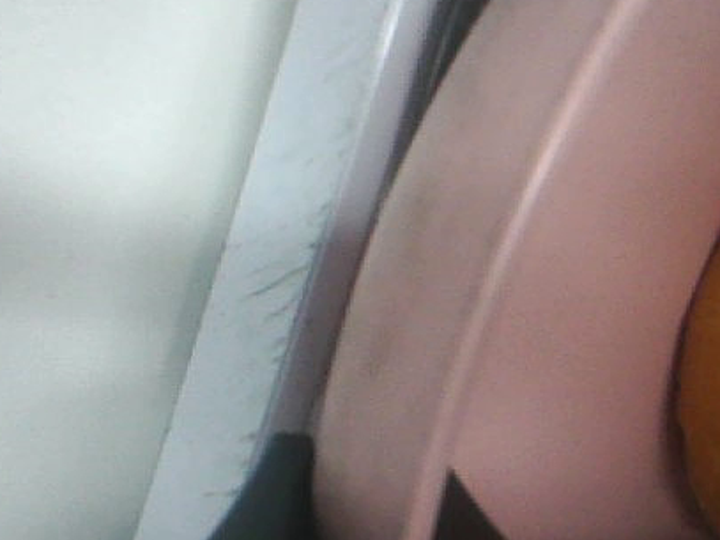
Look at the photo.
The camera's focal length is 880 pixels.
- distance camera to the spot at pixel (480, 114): 8.8 cm
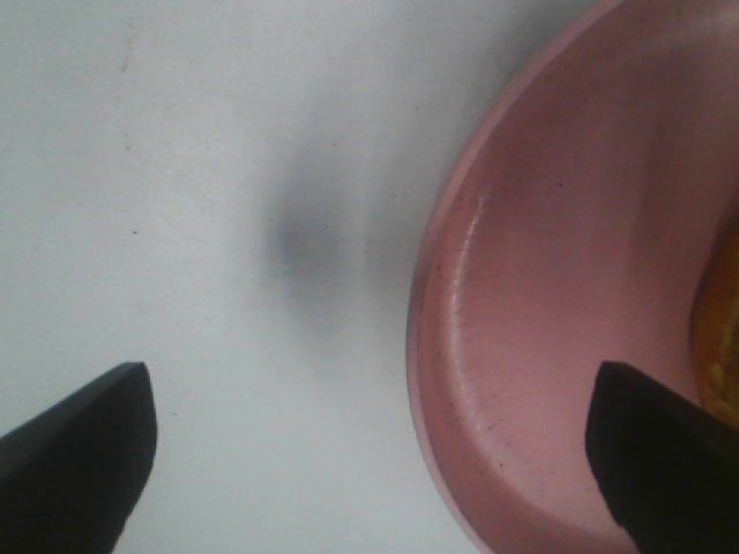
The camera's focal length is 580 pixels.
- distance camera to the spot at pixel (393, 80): 15.5 cm
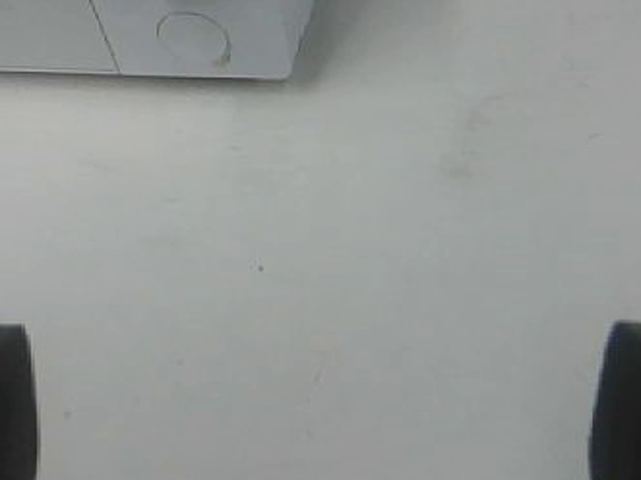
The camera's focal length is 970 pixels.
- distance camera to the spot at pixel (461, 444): 38.4 cm
